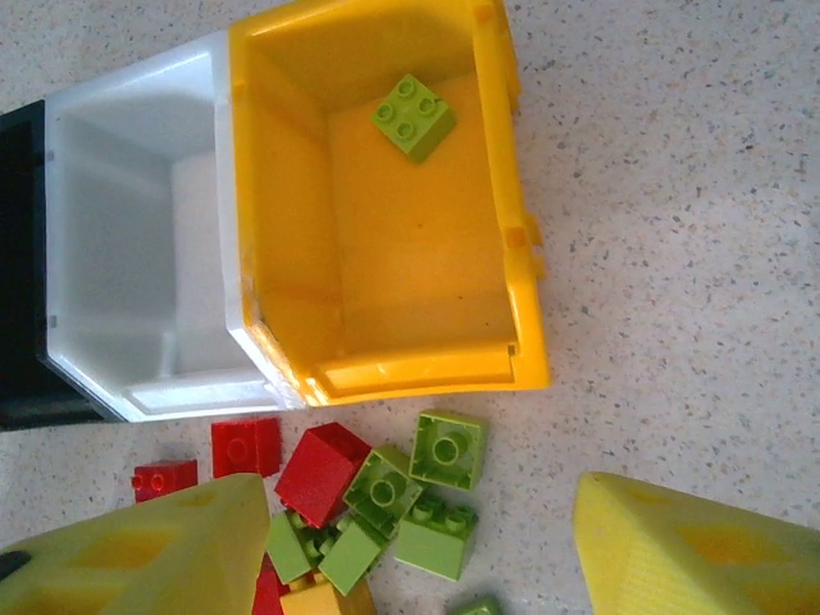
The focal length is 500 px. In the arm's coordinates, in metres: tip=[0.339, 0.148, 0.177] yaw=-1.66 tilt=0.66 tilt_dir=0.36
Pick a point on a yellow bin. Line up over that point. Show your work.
Yellow bin: at (423, 372)
Where the gripper would land: (527, 421)
Gap right in the image ≈ -0.040 m
Gap up in the image ≈ 0.025 m
Image right, in the arm's axes = (cos(yaw), sin(yaw)) = (cos(-1.66), sin(-1.66)) = (-0.089, -0.996)
Image up, in the arm's axes = (-sin(yaw), cos(yaw)) = (0.996, -0.089)
Move = gap right · image right + gap up · image up = -0.040 · (-0.089, -0.996) + 0.025 · (0.996, -0.089) = (0.028, 0.038) m
New position = tip + move = (0.339, 0.148) + (0.028, 0.038) = (0.367, 0.186) m
Distance to move = √(0.028² + 0.038²) = 0.047 m
Lined up already (within 0.02 m)? 0.047 ≥ 0.02, so no
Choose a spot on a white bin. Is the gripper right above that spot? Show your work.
White bin: at (141, 71)
Where the gripper would land: (527, 421)
Gap right in the image ≈ -0.170 m
Gap up in the image ≈ 0.176 m
Image right, in the arm's axes = (cos(yaw), sin(yaw)) = (cos(-1.66), sin(-1.66)) = (-0.089, -0.996)
Image up, in the arm's axes = (-sin(yaw), cos(yaw)) = (0.996, -0.089)
Move = gap right · image right + gap up · image up = -0.170 · (-0.089, -0.996) + 0.176 · (0.996, -0.089) = (0.190, 0.154) m
New position = tip + move = (0.339, 0.148) + (0.190, 0.154) = (0.529, 0.302) m
Distance to move = √(0.190² + 0.154²) = 0.245 m
Lined up (within 0.02 m)? 0.245 ≥ 0.02, so no
